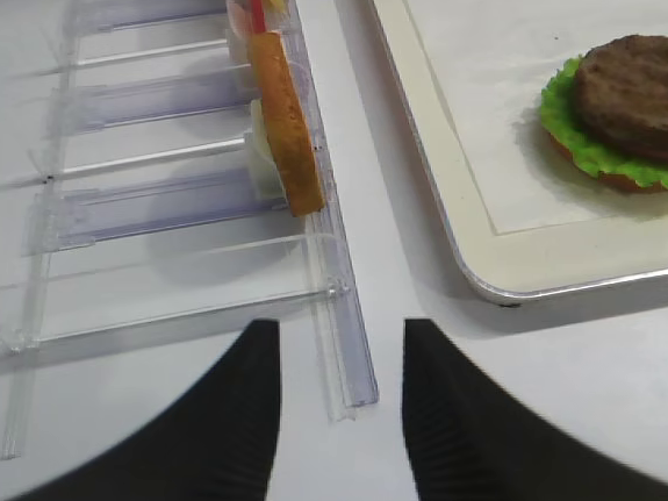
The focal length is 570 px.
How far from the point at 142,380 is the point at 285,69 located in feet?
0.56

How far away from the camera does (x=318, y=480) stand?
264 mm

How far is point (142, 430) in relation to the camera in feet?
0.25

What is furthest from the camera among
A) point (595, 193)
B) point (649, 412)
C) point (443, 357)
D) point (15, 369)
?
point (595, 193)

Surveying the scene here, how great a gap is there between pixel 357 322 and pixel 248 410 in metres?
0.22

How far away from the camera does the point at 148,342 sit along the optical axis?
306mm

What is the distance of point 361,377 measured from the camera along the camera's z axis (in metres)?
0.29

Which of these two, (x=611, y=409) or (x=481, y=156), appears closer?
(x=611, y=409)

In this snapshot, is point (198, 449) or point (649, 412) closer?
point (198, 449)

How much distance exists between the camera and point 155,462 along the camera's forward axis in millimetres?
68

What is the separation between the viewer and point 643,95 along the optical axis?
0.32 metres

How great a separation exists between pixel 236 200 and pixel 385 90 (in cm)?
13.3

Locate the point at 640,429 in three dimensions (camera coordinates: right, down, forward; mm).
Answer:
(142, 82, 267)

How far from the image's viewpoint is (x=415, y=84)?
0.39m

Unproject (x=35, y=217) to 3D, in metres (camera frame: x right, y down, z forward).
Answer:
(-0.184, -0.020, 0.354)

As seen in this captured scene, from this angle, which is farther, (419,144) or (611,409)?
(419,144)

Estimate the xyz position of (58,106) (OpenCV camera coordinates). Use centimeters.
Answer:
(-19.6, -10.3, 40.6)

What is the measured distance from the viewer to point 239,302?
0.32 m

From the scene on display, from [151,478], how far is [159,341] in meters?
0.25

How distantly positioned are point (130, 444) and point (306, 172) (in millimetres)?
215

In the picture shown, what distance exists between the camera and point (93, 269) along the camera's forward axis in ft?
1.09

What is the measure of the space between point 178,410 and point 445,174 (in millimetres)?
288

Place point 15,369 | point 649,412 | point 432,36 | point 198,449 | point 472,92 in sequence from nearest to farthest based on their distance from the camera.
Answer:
point 198,449 < point 649,412 < point 15,369 < point 472,92 < point 432,36
